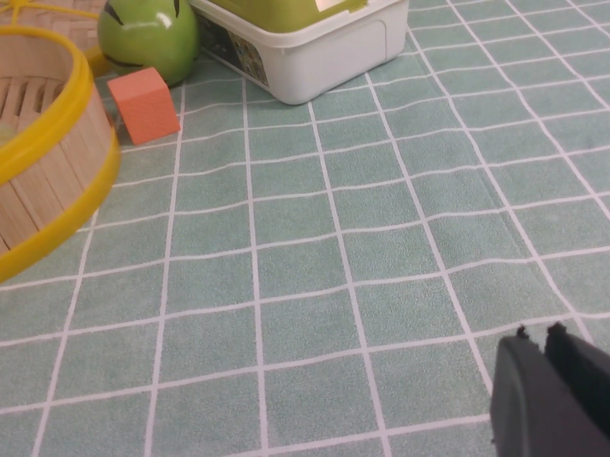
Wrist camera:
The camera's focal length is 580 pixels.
Along the viewing direction, how far away is the point at (122, 149) (inches)? -> 16.3 inches
Work out how far the point at (496, 76) is from the camera's viewpoint. I need it in inches. -> 17.0 inches
How far is the point at (258, 153) located from the point at (131, 198) (inches)? -> 3.4 inches
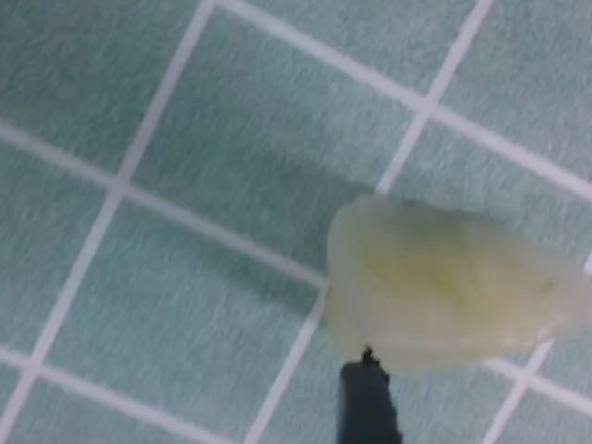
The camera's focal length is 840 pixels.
Along the viewing direction, how far away is the point at (150, 47) (inches)? -> 6.2 inches
Work out how far the point at (230, 325) is from the camera's viewpoint. I need it in inches. -> 6.7 inches
How far is the point at (368, 248) located from the point at (141, 225) (inches)? -> 1.8 inches
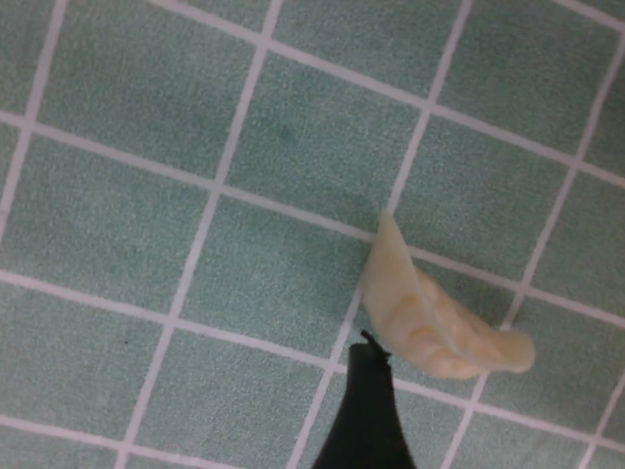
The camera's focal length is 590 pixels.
Along the viewing direction, how far away is the point at (230, 300) (inches)? -> 6.7 inches
Work out how far the point at (388, 91) is from the camera's viewpoint. I need it in inches. -> 6.6 inches
How far is the point at (374, 303) located from the point at (261, 210) (inches)? -> 1.7 inches
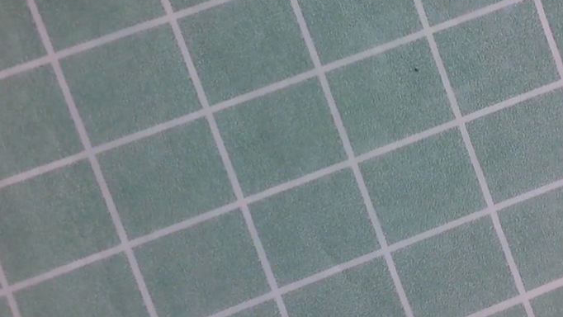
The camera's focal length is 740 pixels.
Along the viewing direction, how far away is the point at (338, 257) (inches)? -> 12.3 inches
Work out how far the point at (163, 11) is from the camera's viewpoint. I need it in inches. -> 11.9 inches
How far is the point at (163, 11) located from the point at (338, 257) (inches)? -> 4.9 inches
